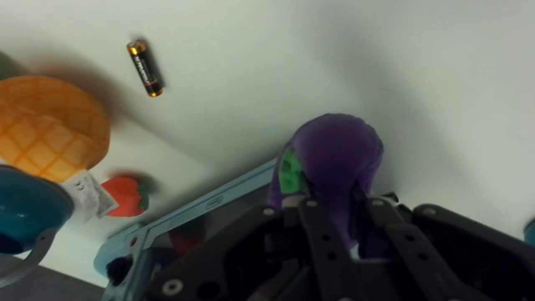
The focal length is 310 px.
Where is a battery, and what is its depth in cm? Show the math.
Pixel: (144, 69)
Endpoints: (134, 41), (158, 95)
Apparent span = sqrt((158 - 134)^2 + (95 - 41)^2) = 59 px
Real span: about 4.9 cm
Depth = focal length * real span / apparent span = 310 * 4.9 / 59 = 25.7 cm
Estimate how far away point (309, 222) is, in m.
0.11
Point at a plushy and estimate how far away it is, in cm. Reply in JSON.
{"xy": [340, 146], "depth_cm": 15.7}
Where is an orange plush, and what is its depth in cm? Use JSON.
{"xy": [54, 126], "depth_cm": 23.9}
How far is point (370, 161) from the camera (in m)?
0.15
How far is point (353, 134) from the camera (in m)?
0.16
